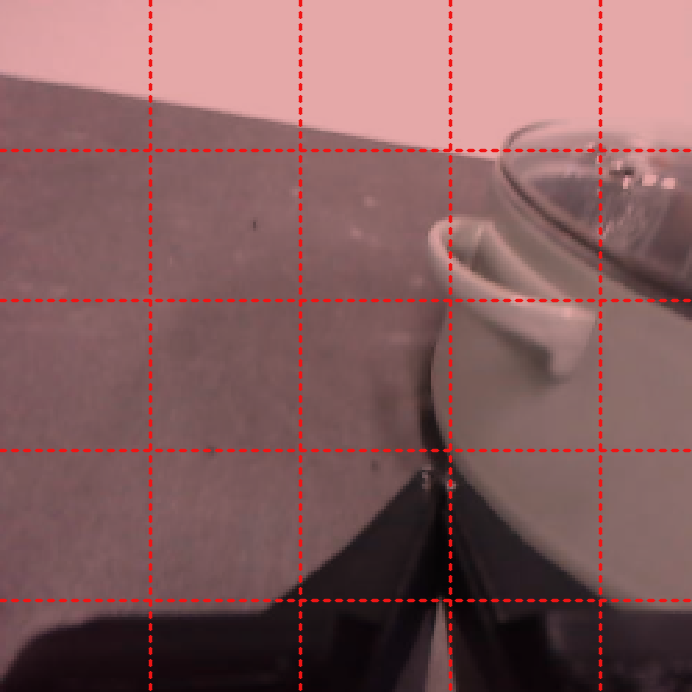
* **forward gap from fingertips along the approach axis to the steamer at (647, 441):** 2.8 in
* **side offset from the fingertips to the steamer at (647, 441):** 2.6 in to the right
